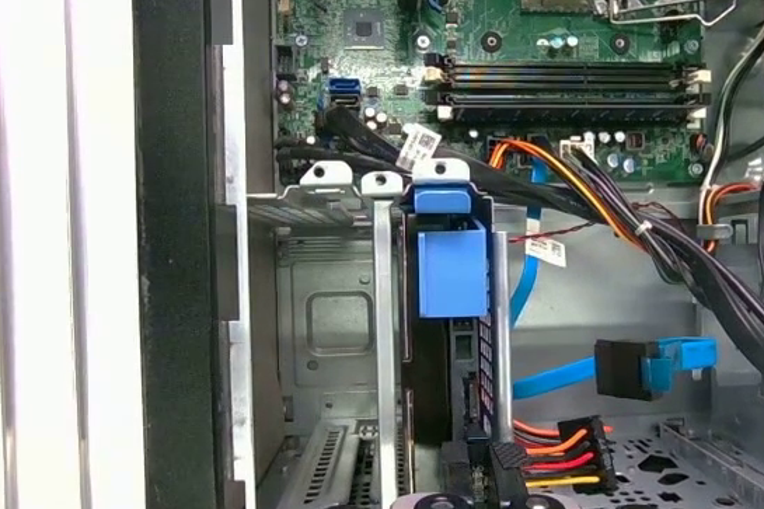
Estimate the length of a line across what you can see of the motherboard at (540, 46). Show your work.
True size: about 24.5 cm
Edges: (275, 46), (701, 46)
Size in the image = 701 - 275 = 426 px
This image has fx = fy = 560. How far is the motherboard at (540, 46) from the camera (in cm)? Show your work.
Distance from the camera = focal length * true size / size in the image = 560 * 24.5 / 426 = 32.2 cm
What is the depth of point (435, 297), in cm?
17.0
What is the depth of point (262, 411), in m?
0.254
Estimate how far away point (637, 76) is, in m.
0.317
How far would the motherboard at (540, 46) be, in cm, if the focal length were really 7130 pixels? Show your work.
Distance from the camera = focal length * true size / size in the image = 7130 * 24.5 / 426 = 410.1 cm
